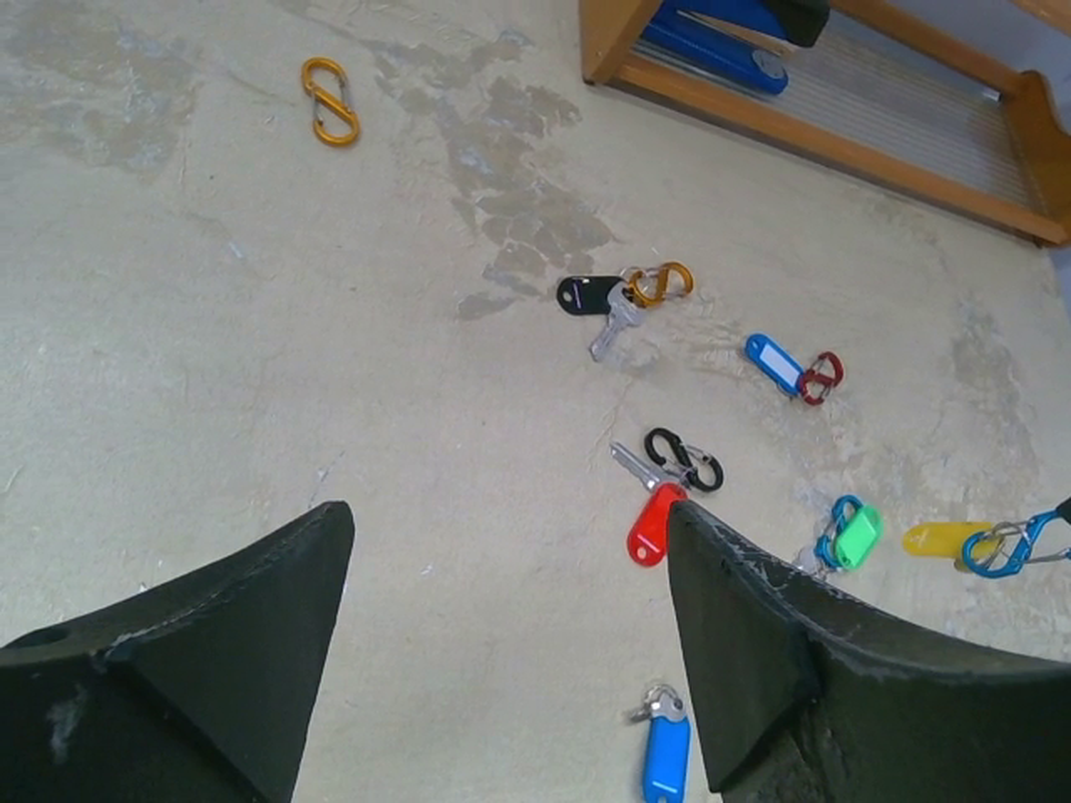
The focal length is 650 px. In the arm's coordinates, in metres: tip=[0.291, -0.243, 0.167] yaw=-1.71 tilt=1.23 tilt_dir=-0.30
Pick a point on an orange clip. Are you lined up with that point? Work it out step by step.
Orange clip: pixel (666, 268)
Going straight down, the gripper lands at: (375, 580)
Error right in the picture ≈ 0.155 m
Error up in the picture ≈ 0.188 m
Picture right, in the arm's axes = (cos(yaw), sin(yaw)) = (cos(-1.71), sin(-1.71)) = (-0.139, -0.990)
Picture up, in the arm's axes = (-sin(yaw), cos(yaw)) = (0.990, -0.139)
Move = error right × picture right + error up × picture up = 0.155 × (-0.139, -0.990) + 0.188 × (0.990, -0.139) = (0.165, -0.180) m
Target = tip + move = (0.291, -0.243) + (0.165, -0.180) = (0.456, -0.423) m
Length of the move = √(0.165² + (-0.180)²) = 0.244 m
Lined up (within 0.02 m)? 0.244 ≥ 0.02, so no
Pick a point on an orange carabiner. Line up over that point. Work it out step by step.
Orange carabiner: pixel (322, 99)
Going straight down, the gripper lands at: (375, 580)
Error right in the picture ≈ -0.050 m
Error up in the picture ≈ 0.235 m
Picture right, in the arm's axes = (cos(yaw), sin(yaw)) = (cos(-1.71), sin(-1.71)) = (-0.139, -0.990)
Picture up, in the arm's axes = (-sin(yaw), cos(yaw)) = (0.990, -0.139)
Move = error right × picture right + error up × picture up = -0.050 × (-0.139, -0.990) + 0.235 × (0.990, -0.139) = (0.240, 0.017) m
Target = tip + move = (0.291, -0.243) + (0.240, 0.017) = (0.531, -0.226) m
Length of the move = √(0.240² + 0.017²) = 0.241 m
Lined up before the move (within 0.02 m)? 0.241 ≥ 0.02, so no
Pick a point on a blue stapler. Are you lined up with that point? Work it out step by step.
Blue stapler: pixel (675, 32)
Going straight down, the gripper lands at: (375, 580)
Error right in the picture ≈ 0.161 m
Error up in the picture ≈ 0.362 m
Picture right, in the arm's axes = (cos(yaw), sin(yaw)) = (cos(-1.71), sin(-1.71)) = (-0.139, -0.990)
Picture up, in the arm's axes = (-sin(yaw), cos(yaw)) = (0.990, -0.139)
Move = error right × picture right + error up × picture up = 0.161 × (-0.139, -0.990) + 0.362 × (0.990, -0.139) = (0.336, -0.210) m
Target = tip + move = (0.291, -0.243) + (0.336, -0.210) = (0.627, -0.453) m
Length of the move = √(0.336² + (-0.210)²) = 0.396 m
Lined up (within 0.02 m)? 0.396 ≥ 0.02, so no
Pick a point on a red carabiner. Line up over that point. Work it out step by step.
Red carabiner: pixel (812, 377)
Going straight down, the gripper lands at: (375, 580)
Error right in the picture ≈ 0.262 m
Error up in the picture ≈ 0.136 m
Picture right, in the arm's axes = (cos(yaw), sin(yaw)) = (cos(-1.71), sin(-1.71)) = (-0.139, -0.990)
Picture up, in the arm's axes = (-sin(yaw), cos(yaw)) = (0.990, -0.139)
Move = error right × picture right + error up × picture up = 0.262 × (-0.139, -0.990) + 0.136 × (0.990, -0.139) = (0.098, -0.278) m
Target = tip + move = (0.291, -0.243) + (0.098, -0.278) = (0.389, -0.521) m
Length of the move = √(0.098² + (-0.278)²) = 0.295 m
Lined up before the move (within 0.02 m)? 0.295 ≥ 0.02, so no
